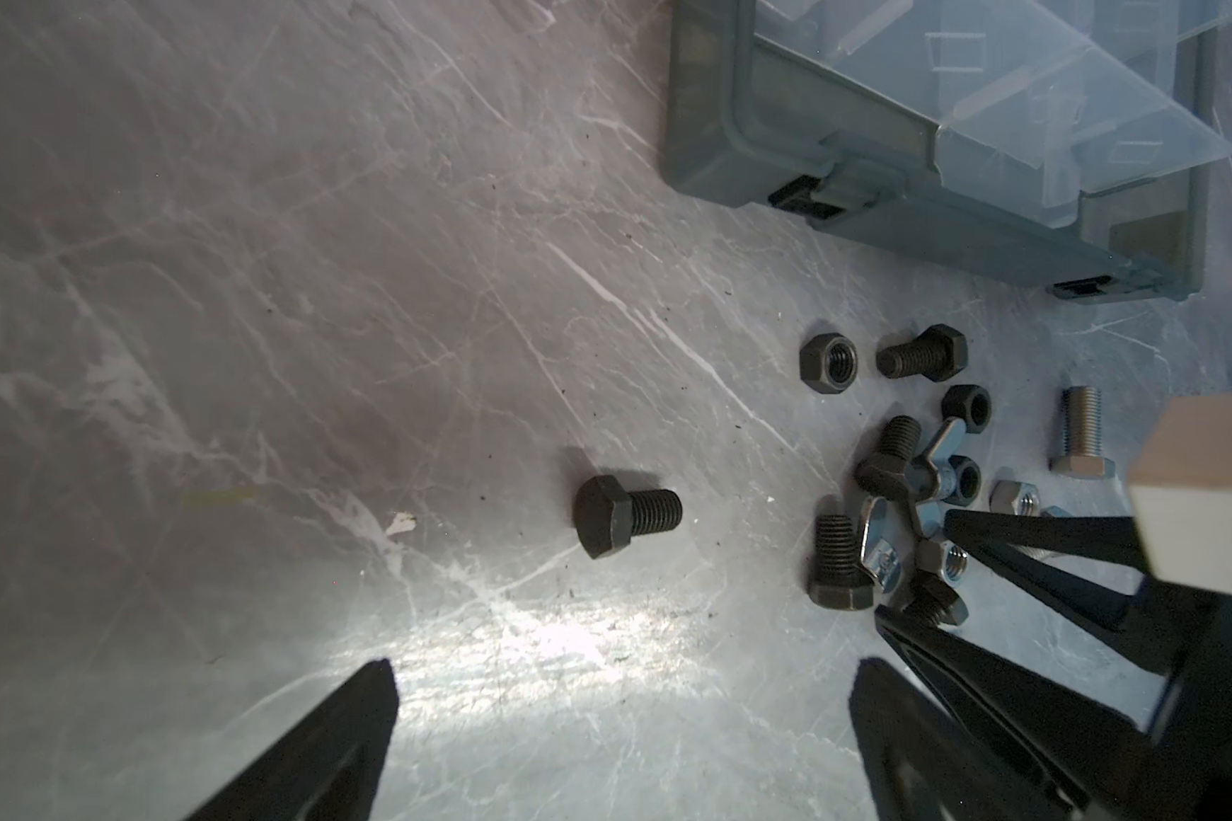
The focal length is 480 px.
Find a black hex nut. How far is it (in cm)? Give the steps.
Pixel: (829, 361)
Endpoints: (799, 363), (858, 363)
Size in the image = 858 - 799 = 59 px
Real size ≈ 2.5 cm
Depth = focal length · real size / size in the image = 480 · 2.5 / 59 = 20.3 cm
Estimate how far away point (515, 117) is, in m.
0.147
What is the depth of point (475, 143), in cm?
14.2
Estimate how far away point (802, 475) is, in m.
0.201
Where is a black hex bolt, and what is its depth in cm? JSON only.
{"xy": [612, 514], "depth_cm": 14.0}
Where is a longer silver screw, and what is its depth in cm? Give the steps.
Pixel: (1079, 464)
Endpoints: (1083, 386), (1083, 478)
Size in the image = 478 - 386 = 92 px
Real size ≈ 5.0 cm
Depth = focal length · real size / size in the image = 480 · 5.0 / 92 = 26.1 cm
